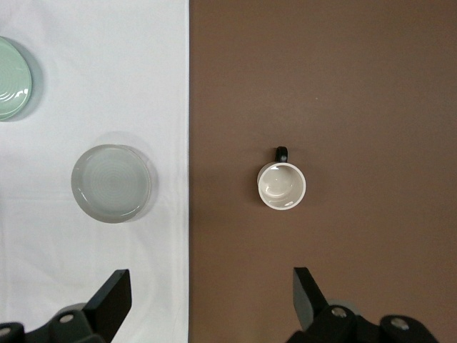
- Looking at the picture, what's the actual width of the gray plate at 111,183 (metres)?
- 0.189 metres
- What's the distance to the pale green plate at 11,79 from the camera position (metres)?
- 0.620 metres
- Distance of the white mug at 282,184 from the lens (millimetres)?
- 631 millimetres
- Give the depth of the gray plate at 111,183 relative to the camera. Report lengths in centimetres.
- 64.3 centimetres
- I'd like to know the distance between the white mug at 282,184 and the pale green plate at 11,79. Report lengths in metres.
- 0.660 metres
